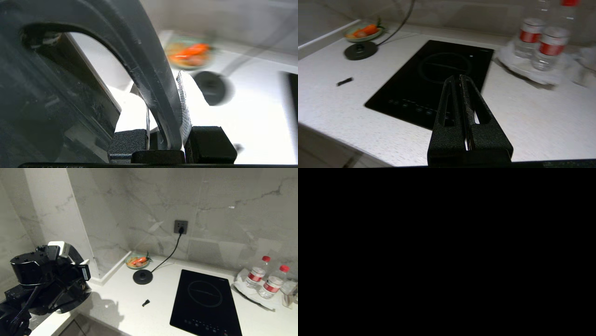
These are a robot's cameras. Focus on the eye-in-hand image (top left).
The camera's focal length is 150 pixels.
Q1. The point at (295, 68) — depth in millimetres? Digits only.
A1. 473

